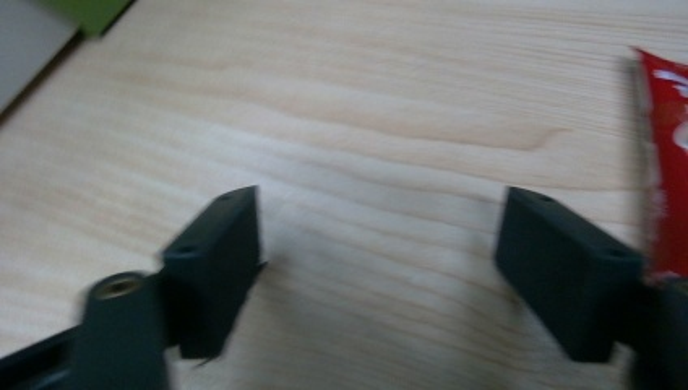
1. Which is nearest the camera out of the spot at pixel (176, 72) and the spot at pixel (318, 143)? Tell me briefly.
Looks like the spot at pixel (318, 143).
2. If I'm looking through this camera, how far away is the spot at pixel (51, 39), in cm? Tell me briefly.
14.9 centimetres, roughly.
3. Which is at less depth: the spot at pixel (296, 161) or the spot at pixel (435, 265)? Answer in a sentence.
The spot at pixel (435, 265) is closer to the camera.
4. Q: distance between the spot at pixel (296, 161) and the spot at pixel (424, 43), in cm? Tell me briefly.
Approximately 8.0 centimetres.
5. Next: the spot at pixel (424, 43) or the spot at pixel (606, 299), which is closer to the camera? Answer in a sentence.
The spot at pixel (606, 299) is nearer the lens.
